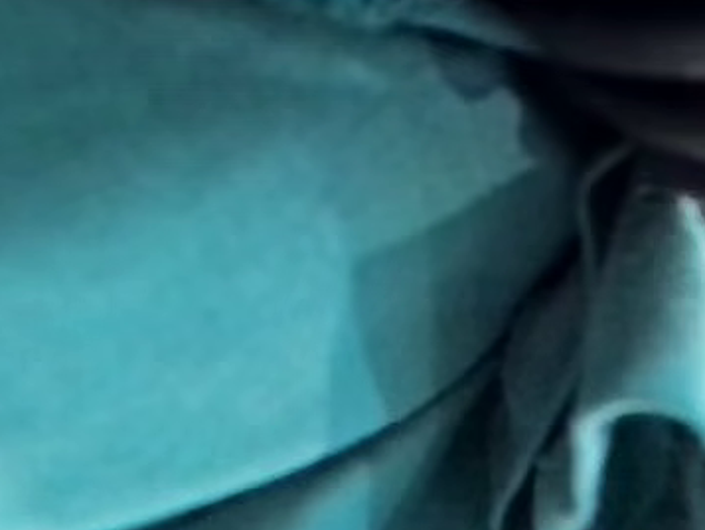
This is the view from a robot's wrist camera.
What's the z-distance of the point at 532,234 from the camera in millimetres? No need to be exact.

82 millimetres

Let me know whether the point at 607,256 is farther from the camera than 100 millimetres. (yes/no)

no

What is the distance between the camera and the point at 182,54 in millimetres? No need to be exact.

72 millimetres

Estimate how far from the lens the point at 376,317 is. Report lengths in millimetres. No need to be exact.

80 millimetres

how far away is the point at 78,68 from the camera in this shot
Report lengths in millimetres. No need to be exact.

71 millimetres

How far away does the point at 218,165 sit from the point where this was shot in millimetres? No need to be exact.

71 millimetres

How far is the point at 293,178 from where the picture was taken in millimetres? No need to be exact.

73 millimetres

